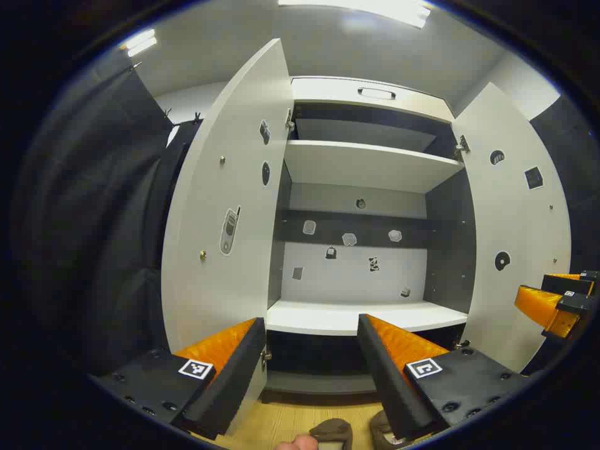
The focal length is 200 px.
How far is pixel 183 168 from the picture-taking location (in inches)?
5.03

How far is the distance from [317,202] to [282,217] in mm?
148

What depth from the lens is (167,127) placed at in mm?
868

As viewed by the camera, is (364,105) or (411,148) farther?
(411,148)

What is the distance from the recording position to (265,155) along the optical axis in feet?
0.96

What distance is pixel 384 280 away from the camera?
606 mm

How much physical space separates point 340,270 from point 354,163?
0.38m

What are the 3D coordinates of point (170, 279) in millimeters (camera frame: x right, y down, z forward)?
(-87, 41, 110)

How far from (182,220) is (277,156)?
0.950 feet

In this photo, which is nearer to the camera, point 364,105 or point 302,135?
point 364,105

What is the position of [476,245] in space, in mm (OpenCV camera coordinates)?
(416, 55, 333)

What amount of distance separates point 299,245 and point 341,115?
49.4 cm

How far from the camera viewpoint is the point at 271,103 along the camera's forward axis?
0.28 meters

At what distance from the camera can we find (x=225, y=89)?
15.2 centimetres

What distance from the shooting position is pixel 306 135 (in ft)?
2.15

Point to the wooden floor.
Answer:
[293,419]

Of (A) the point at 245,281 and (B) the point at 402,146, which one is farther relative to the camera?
(B) the point at 402,146

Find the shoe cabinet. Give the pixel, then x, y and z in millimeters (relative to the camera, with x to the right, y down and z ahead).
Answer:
(368, 165), at (190, -189, 515)

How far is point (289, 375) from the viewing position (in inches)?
14.25
